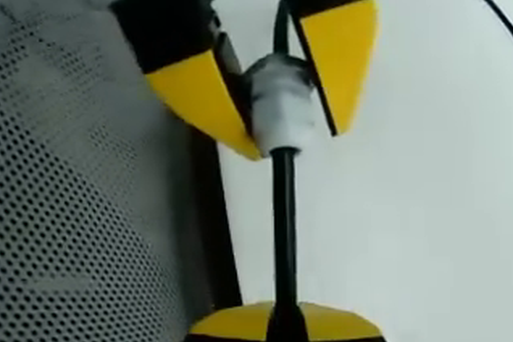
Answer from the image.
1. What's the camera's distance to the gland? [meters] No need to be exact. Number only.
0.10
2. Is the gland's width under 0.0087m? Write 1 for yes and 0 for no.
0
